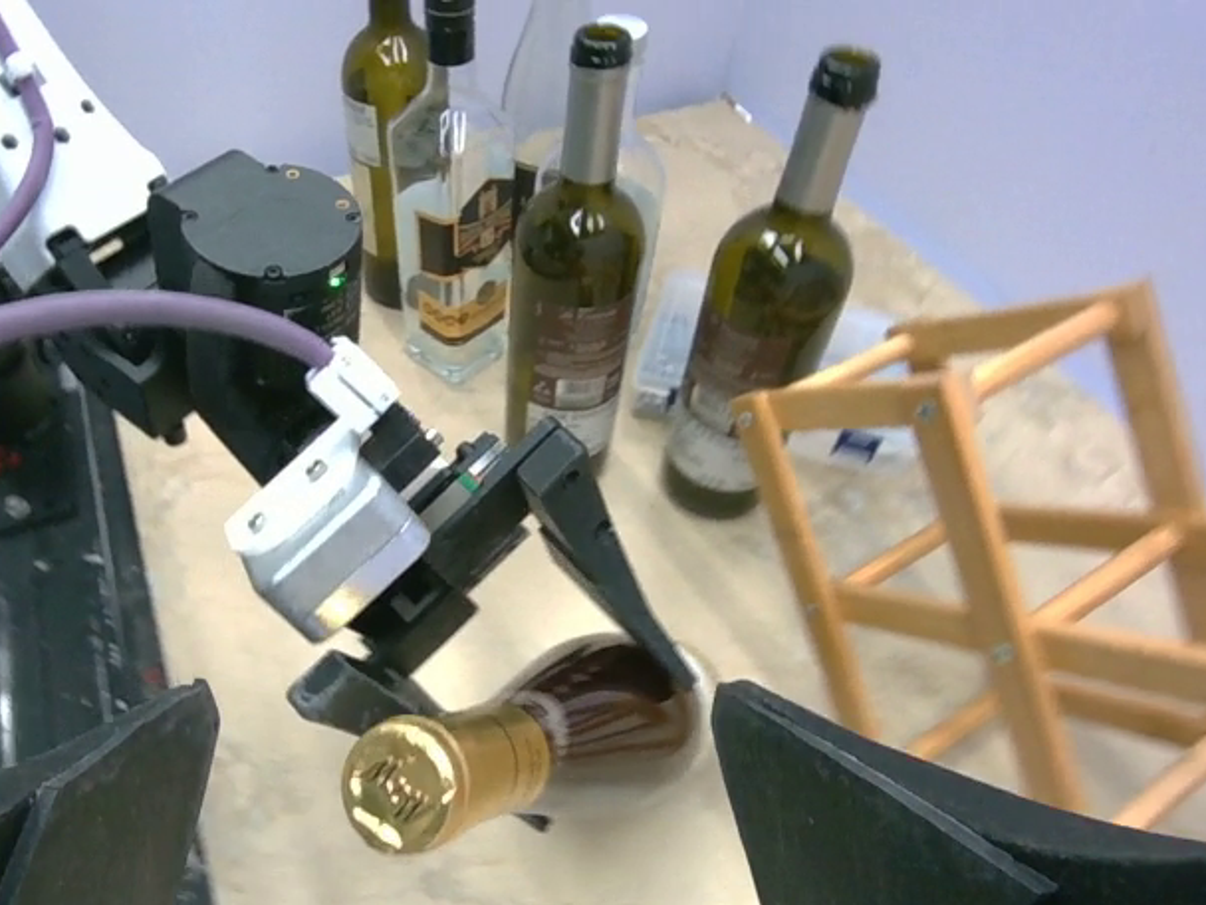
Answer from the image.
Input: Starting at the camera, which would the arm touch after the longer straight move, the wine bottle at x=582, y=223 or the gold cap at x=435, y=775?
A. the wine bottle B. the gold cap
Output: A.
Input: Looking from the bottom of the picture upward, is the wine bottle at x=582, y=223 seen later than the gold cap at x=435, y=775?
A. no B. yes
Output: B.
